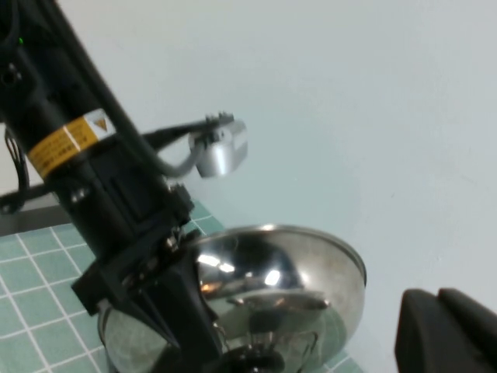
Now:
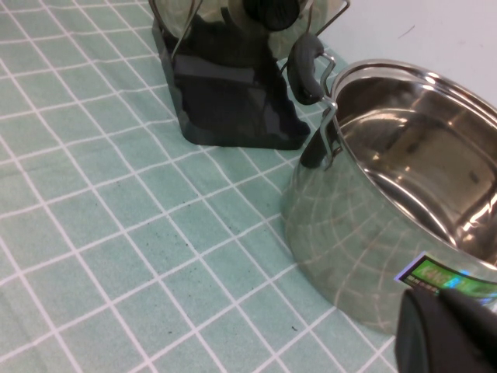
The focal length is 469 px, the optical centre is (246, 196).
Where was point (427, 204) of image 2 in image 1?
out of view
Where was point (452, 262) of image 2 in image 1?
out of view
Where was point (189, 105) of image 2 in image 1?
out of view
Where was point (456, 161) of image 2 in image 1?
out of view
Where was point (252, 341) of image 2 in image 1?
out of view
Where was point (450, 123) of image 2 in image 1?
out of view
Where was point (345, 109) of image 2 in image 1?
out of view
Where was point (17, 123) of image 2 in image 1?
out of view
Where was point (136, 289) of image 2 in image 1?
out of view
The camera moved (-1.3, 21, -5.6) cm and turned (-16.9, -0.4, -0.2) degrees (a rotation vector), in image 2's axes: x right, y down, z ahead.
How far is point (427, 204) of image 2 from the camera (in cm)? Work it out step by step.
Match in image 1: out of view, so can't triangulate
Estimated depth ≈ 48.8 cm
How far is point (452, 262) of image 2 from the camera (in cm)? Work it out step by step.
Match in image 1: out of view, so can't triangulate
Estimated depth ≈ 31.3 cm
